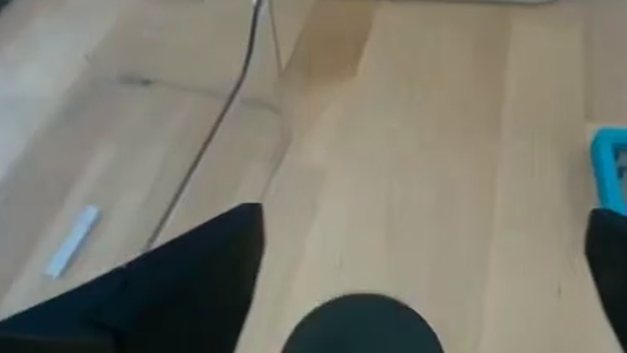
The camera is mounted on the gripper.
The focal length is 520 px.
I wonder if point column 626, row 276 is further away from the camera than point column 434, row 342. nope
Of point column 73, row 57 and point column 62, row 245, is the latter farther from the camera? nope
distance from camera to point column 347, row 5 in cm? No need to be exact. 37 centimeters
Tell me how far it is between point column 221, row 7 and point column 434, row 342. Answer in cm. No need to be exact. 31 centimeters
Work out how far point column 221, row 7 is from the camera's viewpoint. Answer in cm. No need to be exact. 39 centimeters
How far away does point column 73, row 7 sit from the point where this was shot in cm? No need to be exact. 41 centimeters
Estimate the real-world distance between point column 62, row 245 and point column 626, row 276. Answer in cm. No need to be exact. 28 centimeters
